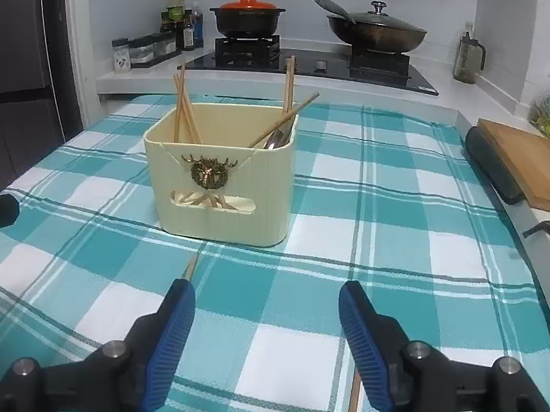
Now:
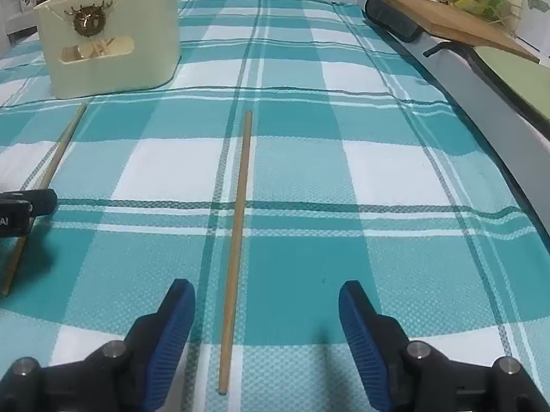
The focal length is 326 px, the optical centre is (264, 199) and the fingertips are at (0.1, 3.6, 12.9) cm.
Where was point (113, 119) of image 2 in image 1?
[228, 286]
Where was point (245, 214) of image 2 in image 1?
out of view
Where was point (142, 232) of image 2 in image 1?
out of view
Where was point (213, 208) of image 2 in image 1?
out of view
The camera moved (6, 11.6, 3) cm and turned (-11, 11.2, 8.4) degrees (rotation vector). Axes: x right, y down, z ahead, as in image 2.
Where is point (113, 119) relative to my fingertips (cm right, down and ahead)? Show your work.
Same point in image 1: (228, 286)
Lens distortion: too large to triangulate
Estimated depth ≈ 29.4 cm
Right of the camera ≈ -15.2 cm
Down from the camera ≈ -8.0 cm
Offset = (right, down, depth) − fingertips = (-15.2, -8.0, 29.4) − (0.1, 3.6, 12.9) = (-15.3, -11.6, 16.5) cm
Between the fingers? no
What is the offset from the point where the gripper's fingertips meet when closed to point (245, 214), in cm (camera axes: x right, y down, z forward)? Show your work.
Same point in image 1: out of view, so can't triangulate
Estimated depth ≈ 21.1 cm
Right of the camera = (x − centre x) × depth ÷ focal length = (245 − 264) × 21.1 ÷ 326 = -1.2 cm
Down from the camera = (y − centre y) × depth ÷ focal length = (214 − 199) × 21.1 ÷ 326 = 1.0 cm
Offset = (right, down, depth) − fingertips = (-1.2, 1.0, 21.1) − (0.1, 3.6, 12.9) = (-1.3, -2.6, 8.2) cm
Between the fingers? no
